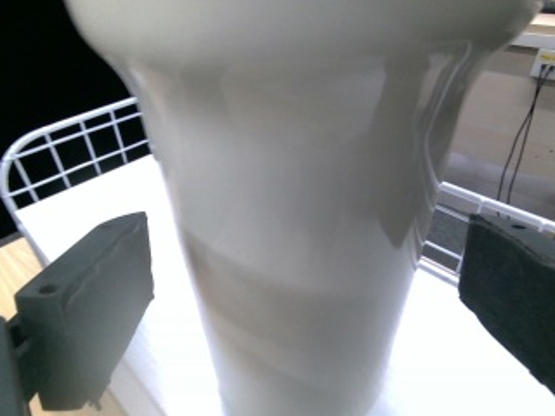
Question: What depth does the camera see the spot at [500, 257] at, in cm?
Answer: 8.1 cm from the camera.

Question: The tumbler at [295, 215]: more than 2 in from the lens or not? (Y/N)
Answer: Y

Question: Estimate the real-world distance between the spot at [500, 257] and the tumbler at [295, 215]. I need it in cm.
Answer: It's about 4.5 cm.

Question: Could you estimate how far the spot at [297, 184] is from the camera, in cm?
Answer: It's roughly 8.3 cm from the lens.

